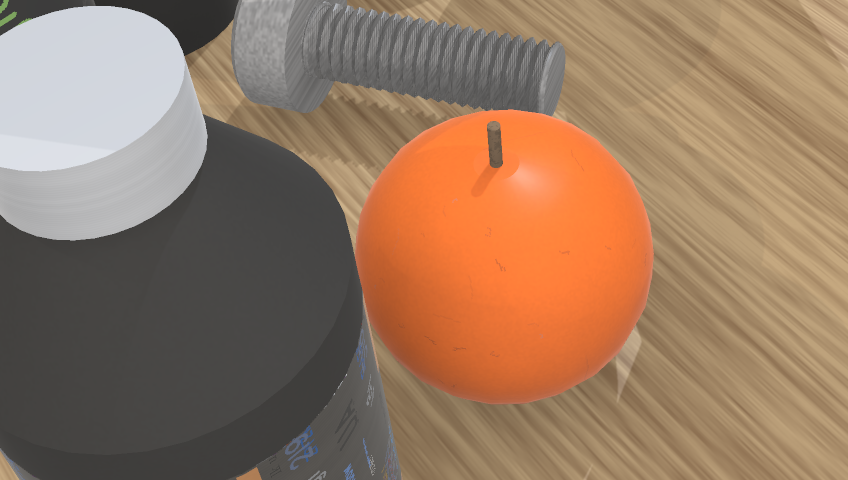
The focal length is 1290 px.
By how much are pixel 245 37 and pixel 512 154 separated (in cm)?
9.7

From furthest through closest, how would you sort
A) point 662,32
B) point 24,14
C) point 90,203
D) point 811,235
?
point 662,32 → point 811,235 → point 24,14 → point 90,203

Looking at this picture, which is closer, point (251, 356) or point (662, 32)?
point (251, 356)

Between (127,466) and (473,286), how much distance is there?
0.270ft

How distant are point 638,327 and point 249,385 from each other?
13.2cm

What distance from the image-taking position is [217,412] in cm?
17.5

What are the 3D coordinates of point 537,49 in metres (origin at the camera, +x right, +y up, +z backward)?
(0.027, 0.045, -0.306)

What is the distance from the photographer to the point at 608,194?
24.7 cm

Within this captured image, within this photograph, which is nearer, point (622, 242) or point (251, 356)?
point (251, 356)

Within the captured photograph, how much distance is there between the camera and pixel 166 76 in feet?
0.535

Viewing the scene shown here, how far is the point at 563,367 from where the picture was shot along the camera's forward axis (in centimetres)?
24.8

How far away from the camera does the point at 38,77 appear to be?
165 millimetres

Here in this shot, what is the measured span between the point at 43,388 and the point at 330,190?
0.053m

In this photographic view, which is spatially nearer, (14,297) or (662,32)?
(14,297)

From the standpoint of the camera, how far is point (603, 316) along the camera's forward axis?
9.65 inches

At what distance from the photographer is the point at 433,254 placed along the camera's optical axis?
24.1cm

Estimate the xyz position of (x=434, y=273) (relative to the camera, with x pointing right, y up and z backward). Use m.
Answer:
(0.002, -0.006, -0.241)

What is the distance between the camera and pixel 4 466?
0.279m

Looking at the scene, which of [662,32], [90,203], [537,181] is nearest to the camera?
[90,203]

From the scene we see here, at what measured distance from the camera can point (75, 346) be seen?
0.559 ft

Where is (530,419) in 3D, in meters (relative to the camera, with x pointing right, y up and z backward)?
(0.023, -0.038, -0.275)

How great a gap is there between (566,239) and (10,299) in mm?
105

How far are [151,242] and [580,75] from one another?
0.193 m
